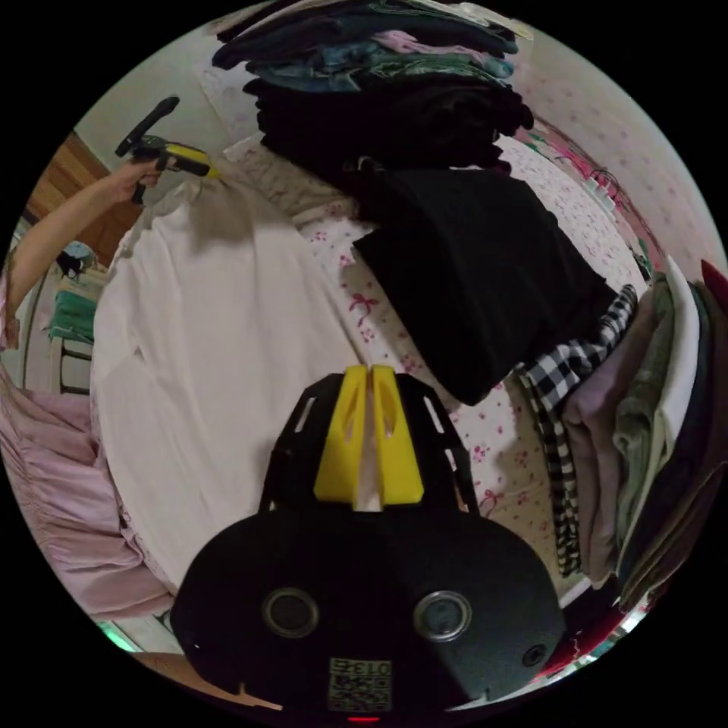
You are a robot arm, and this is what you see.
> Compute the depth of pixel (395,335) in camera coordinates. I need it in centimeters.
26.7 cm
